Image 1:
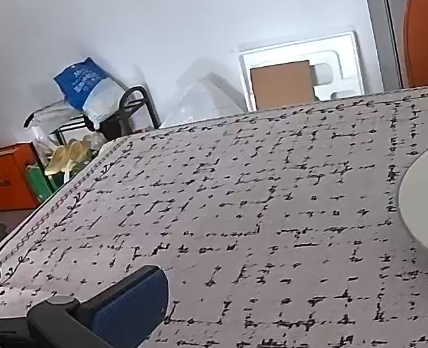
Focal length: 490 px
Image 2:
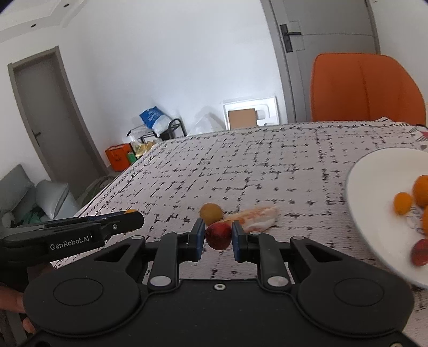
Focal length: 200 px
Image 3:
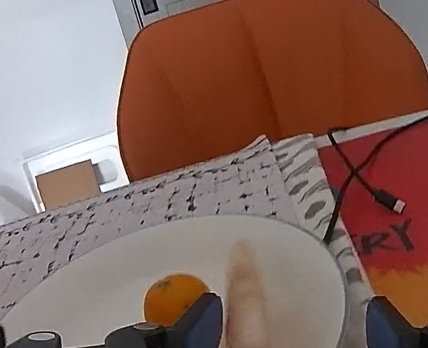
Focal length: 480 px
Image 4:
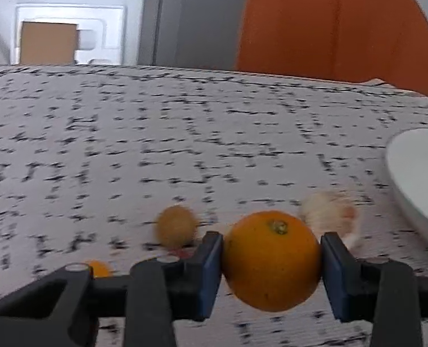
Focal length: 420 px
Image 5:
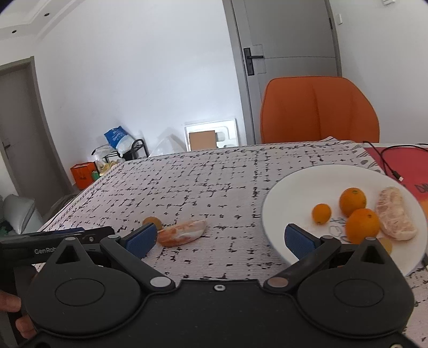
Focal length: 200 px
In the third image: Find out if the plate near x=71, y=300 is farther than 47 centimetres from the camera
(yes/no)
No

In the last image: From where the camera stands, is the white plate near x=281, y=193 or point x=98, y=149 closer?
The white plate near x=281, y=193

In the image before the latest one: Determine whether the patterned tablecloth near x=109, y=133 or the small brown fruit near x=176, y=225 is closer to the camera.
The small brown fruit

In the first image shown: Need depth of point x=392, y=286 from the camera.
30.0 centimetres

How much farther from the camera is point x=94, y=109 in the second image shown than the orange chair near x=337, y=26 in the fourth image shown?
137.3 centimetres

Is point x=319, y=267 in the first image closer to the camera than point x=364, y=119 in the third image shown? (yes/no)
Yes

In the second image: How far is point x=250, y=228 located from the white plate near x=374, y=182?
15.8 centimetres

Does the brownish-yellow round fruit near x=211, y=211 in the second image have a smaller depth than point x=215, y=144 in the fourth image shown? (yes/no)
Yes

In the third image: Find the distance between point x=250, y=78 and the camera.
75.5 centimetres

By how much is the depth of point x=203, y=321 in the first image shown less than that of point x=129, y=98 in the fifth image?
137.1 centimetres

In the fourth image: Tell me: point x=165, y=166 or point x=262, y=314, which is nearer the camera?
Point x=262, y=314

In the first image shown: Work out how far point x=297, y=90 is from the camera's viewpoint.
184.1 centimetres

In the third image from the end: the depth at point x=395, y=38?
68.0 centimetres

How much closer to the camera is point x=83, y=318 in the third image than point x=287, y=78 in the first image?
155.2 centimetres

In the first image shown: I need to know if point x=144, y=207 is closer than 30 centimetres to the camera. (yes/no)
No

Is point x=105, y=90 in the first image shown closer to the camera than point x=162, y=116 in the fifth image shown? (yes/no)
No

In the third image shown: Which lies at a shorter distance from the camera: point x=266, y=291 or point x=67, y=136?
Point x=266, y=291

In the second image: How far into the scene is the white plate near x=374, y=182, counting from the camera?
18.3 centimetres

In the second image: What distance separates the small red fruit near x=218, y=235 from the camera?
12.0 centimetres

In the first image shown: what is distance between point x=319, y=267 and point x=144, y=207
22.8 centimetres

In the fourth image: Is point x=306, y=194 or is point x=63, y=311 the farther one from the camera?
Point x=306, y=194

